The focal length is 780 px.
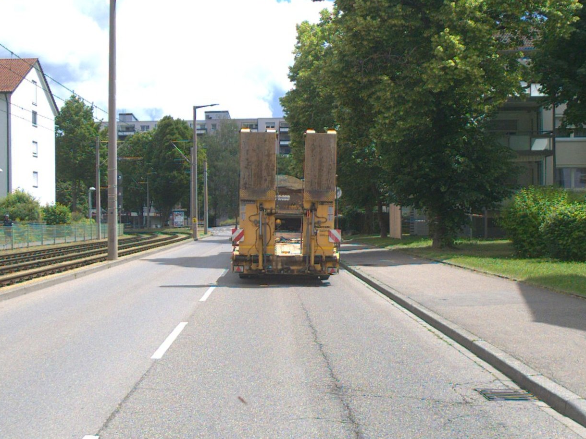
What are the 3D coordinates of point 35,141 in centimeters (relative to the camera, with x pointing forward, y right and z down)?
(7277, -2418, -699)

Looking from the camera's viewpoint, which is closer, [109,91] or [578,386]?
[578,386]

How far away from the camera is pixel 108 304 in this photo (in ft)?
45.6

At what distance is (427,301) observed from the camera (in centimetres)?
1353

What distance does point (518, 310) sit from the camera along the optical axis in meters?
11.9

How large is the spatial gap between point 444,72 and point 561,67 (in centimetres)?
562

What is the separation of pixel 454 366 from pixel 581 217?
1558 cm

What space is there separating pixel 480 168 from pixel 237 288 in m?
15.2

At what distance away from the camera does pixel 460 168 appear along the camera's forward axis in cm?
2859

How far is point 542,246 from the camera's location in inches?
1014

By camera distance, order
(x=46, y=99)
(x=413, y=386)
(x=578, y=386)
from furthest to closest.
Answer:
(x=46, y=99), (x=413, y=386), (x=578, y=386)

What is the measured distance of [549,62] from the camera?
30723 millimetres

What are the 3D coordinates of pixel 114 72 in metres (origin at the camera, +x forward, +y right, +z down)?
(28.07, -6.48, -5.08)

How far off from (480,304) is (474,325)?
7.58ft

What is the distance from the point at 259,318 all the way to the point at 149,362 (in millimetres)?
4094

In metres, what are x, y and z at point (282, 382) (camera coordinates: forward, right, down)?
(7.39, -0.10, 1.48)

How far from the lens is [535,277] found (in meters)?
16.4

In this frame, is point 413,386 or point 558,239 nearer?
point 413,386

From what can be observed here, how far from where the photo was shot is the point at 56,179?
259 feet

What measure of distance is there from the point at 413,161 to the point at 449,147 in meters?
1.49

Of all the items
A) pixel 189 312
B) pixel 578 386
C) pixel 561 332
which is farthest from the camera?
pixel 189 312

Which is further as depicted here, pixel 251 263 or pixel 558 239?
pixel 558 239

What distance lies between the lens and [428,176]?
29790 mm
